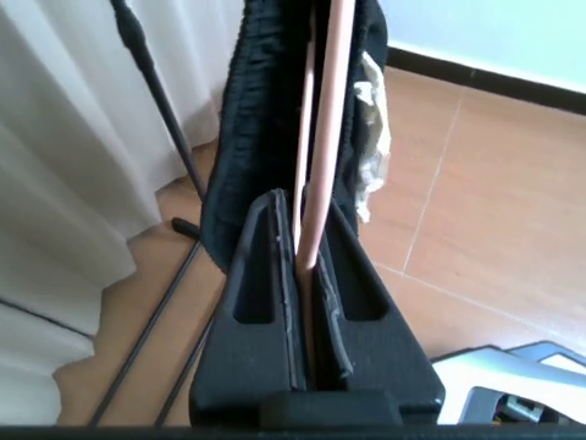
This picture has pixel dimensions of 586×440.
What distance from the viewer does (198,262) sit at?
1269mm

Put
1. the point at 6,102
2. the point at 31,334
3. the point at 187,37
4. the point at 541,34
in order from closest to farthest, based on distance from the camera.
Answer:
the point at 6,102 → the point at 31,334 → the point at 187,37 → the point at 541,34

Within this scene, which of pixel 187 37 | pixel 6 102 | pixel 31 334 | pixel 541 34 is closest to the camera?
pixel 6 102

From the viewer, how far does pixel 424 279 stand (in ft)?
4.01

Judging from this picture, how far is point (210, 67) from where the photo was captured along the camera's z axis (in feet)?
4.20

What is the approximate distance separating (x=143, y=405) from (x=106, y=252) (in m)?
0.44

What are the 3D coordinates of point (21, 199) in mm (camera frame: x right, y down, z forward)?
(-563, -42, 781)

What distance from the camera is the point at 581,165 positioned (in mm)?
1386

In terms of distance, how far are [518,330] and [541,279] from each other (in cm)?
18.1

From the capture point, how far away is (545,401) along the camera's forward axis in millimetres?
820

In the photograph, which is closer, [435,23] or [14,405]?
[14,405]

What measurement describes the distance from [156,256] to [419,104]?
1.11 metres

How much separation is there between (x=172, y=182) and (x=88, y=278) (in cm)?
45.1

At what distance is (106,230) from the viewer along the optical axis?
111.7 centimetres

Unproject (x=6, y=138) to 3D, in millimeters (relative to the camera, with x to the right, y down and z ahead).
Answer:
(-571, -162, 748)

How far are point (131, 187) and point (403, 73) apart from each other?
1.16m

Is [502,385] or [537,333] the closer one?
[502,385]

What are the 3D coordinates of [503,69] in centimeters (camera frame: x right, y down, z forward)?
(75.8, -54.7, 149.6)

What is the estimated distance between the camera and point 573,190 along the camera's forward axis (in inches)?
53.04

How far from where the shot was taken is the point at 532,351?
2.883 ft

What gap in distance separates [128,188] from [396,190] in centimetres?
85.6

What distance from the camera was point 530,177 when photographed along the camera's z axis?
1374 millimetres
